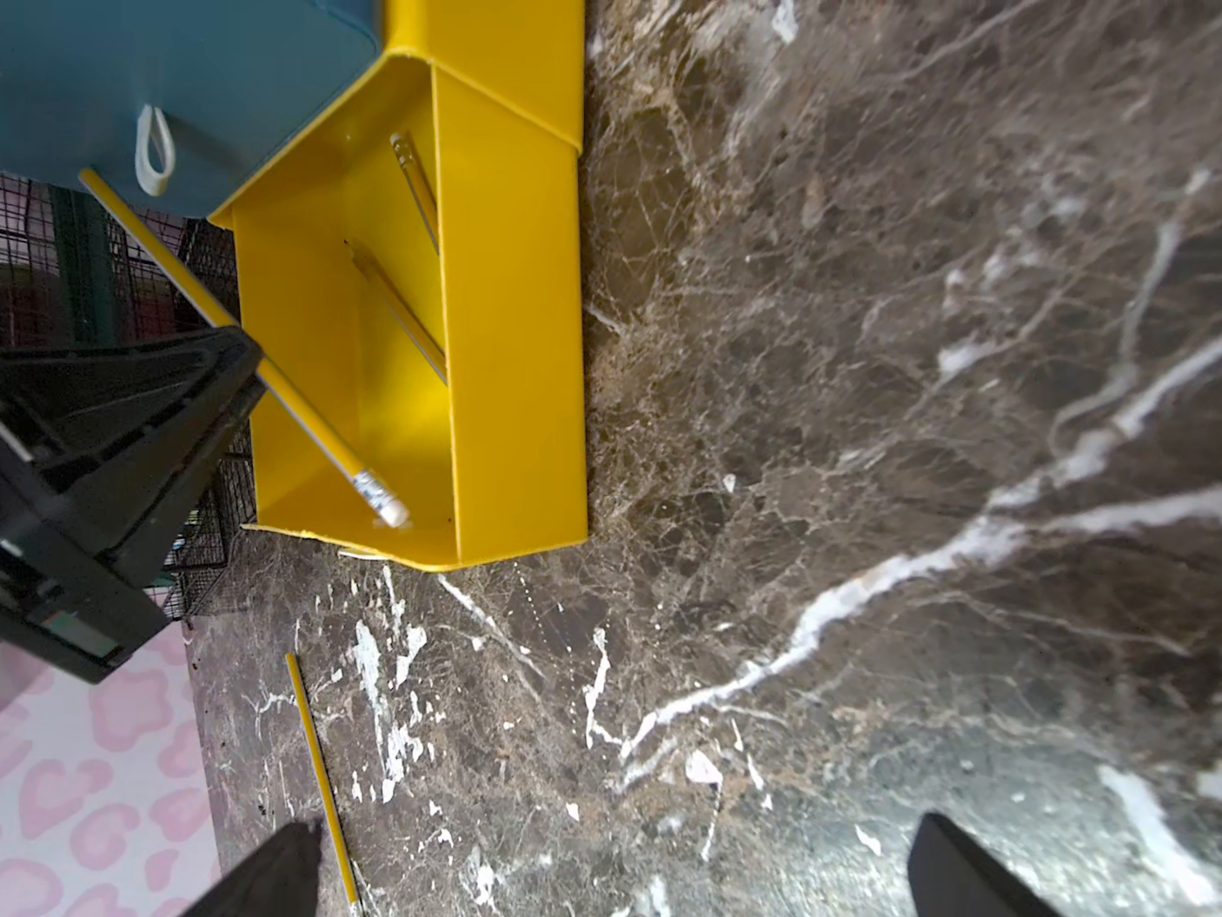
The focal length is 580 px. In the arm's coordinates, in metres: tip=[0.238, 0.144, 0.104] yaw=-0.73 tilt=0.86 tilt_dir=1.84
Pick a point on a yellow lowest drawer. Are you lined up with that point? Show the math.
Yellow lowest drawer: at (472, 447)
Going straight down, the gripper lands at: (843, 709)
Error right in the picture: about -0.087 m
Error up in the picture: about 0.069 m
Picture right, in the arm's axes = (cos(yaw), sin(yaw)) = (cos(-0.73), sin(-0.73)) = (0.745, -0.667)
Picture up, in the arm's axes = (-sin(yaw), cos(yaw)) = (0.667, 0.745)
Move = error right * picture right + error up * picture up = -0.087 * (0.745, -0.667) + 0.069 * (0.667, 0.745) = (-0.019, 0.109) m
Goal = tip + move = (0.238, 0.144) + (-0.019, 0.109) = (0.219, 0.253) m
Distance to move = sqrt((-0.019)^2 + 0.109^2) = 0.111 m
Lined up (within 0.02 m)? 0.111 >= 0.02, so no
